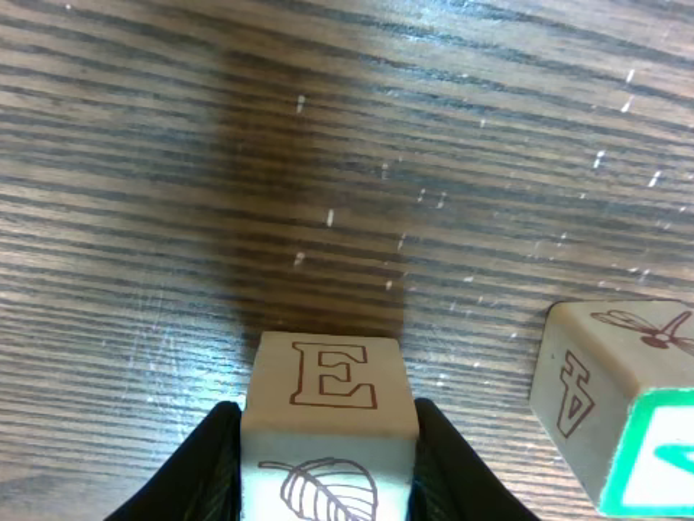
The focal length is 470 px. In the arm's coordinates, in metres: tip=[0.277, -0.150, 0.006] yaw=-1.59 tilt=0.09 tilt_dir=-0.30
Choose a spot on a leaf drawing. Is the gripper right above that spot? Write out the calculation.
Leaf drawing: at (328, 491)
Spot straight below the gripper: (309, 428)
Offset right in the picture ≈ 0.003 m
Offset up in the picture ≈ -0.001 m
Picture right, in the arm's axes = (cos(yaw), sin(yaw)) = (cos(-1.59), sin(-1.59)) = (-0.019, -1.000)
Picture up, in the arm's axes = (-sin(yaw), cos(yaw)) = (1.000, -0.019)
Move = offset right × picture right + offset up × picture up = 0.003 × (-0.019, -1.000) + (-0.001) × (1.000, -0.019) = (-0.001, -0.003) m
Goal = tip + move = (0.277, -0.150) + (-0.001, -0.003) = (0.276, -0.153) m
Length of the move = √((-0.001)² + (-0.003)²) = 0.003 m
Lined up (within 0.02 m)? 0.003 < 0.02, so yes
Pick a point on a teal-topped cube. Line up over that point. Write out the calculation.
Teal-topped cube: at (652, 395)
Spot straight below the gripper: (309, 428)
Offset right in the picture ≈ 0.056 m
Offset up in the picture ≈ 0.018 m
Picture right, in the arm's axes = (cos(yaw), sin(yaw)) = (cos(-1.59), sin(-1.59)) = (-0.019, -1.000)
Picture up, in the arm's axes = (-sin(yaw), cos(yaw)) = (1.000, -0.019)
Move = offset right × picture right + offset up × picture up = 0.056 × (-0.019, -1.000) + 0.018 × (1.000, -0.019) = (0.017, -0.056) m
Goal = tip + move = (0.277, -0.150) + (0.017, -0.056) = (0.294, -0.206) m
Length of the move = √(0.017² + (-0.056)²) = 0.059 m
Lined up before the move (within 0.02 m)? 0.059 ≥ 0.02, so no
